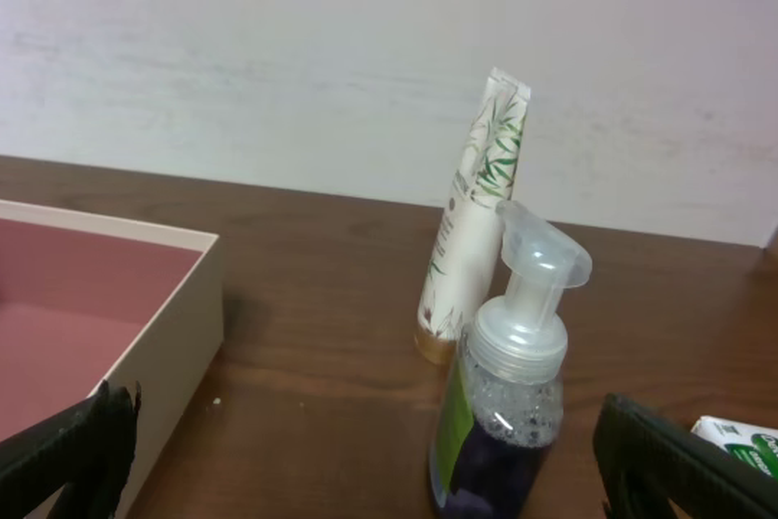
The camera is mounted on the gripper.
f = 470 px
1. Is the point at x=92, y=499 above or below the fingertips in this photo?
Below.
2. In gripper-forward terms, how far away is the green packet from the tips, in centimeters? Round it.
14
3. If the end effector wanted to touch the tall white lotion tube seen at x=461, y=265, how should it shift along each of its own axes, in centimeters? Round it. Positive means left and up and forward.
-6, -6, 21
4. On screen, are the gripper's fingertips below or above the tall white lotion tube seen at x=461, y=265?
Below.
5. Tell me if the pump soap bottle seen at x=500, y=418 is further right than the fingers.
Yes.
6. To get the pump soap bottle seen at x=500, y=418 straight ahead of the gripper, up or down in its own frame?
down
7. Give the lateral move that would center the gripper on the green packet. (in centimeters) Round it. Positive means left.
-24
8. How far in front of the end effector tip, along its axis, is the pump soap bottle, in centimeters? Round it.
7
